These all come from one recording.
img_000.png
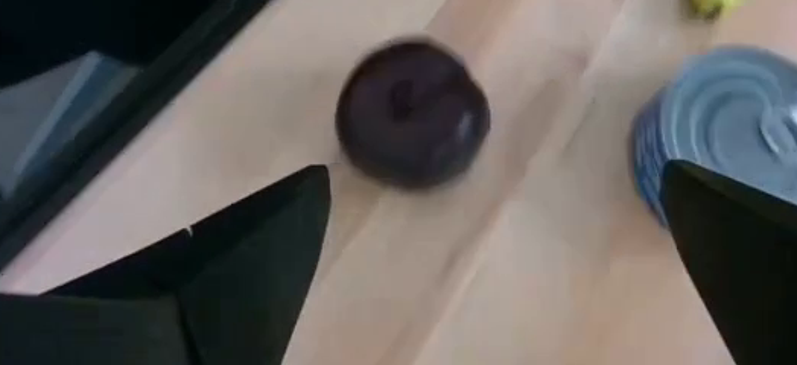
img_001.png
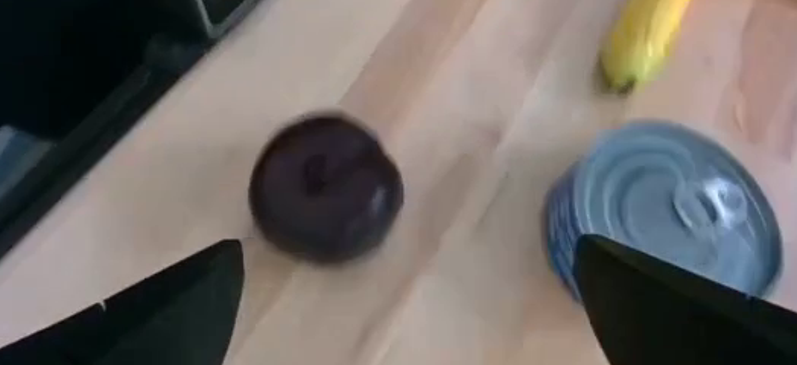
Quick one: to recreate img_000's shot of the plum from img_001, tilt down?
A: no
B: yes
B
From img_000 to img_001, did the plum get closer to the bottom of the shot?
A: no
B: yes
B
